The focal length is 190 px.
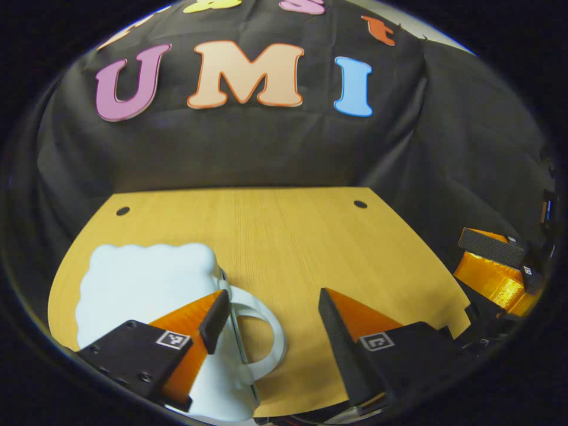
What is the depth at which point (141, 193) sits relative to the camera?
55.7 cm

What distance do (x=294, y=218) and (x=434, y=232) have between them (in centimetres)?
72.7

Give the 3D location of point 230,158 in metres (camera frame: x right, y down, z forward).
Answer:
(-0.172, -0.200, 0.572)

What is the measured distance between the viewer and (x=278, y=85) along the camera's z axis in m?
0.449

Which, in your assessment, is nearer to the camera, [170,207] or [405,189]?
[170,207]

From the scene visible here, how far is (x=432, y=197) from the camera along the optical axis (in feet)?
2.175

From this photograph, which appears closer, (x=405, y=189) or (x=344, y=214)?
(x=344, y=214)

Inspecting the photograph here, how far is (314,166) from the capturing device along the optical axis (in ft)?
2.183

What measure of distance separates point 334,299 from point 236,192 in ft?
1.839

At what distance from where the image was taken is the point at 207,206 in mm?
534

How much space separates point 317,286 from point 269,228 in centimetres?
20.9

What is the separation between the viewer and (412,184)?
0.681 metres

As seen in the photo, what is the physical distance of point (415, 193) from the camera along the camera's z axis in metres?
0.691

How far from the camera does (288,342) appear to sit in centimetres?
23.8

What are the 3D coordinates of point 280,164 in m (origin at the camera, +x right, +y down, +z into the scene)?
(-0.012, -0.190, 0.628)

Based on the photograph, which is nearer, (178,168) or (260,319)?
(260,319)

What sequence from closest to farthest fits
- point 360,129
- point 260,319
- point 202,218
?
1. point 260,319
2. point 202,218
3. point 360,129

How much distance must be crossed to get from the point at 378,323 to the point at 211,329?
9.8cm

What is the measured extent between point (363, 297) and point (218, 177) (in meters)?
0.577

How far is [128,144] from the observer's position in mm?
420

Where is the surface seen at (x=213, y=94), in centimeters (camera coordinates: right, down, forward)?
(-20.0, -39.2, 41.8)

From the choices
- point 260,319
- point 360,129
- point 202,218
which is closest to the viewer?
point 260,319

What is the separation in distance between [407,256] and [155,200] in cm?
80.3
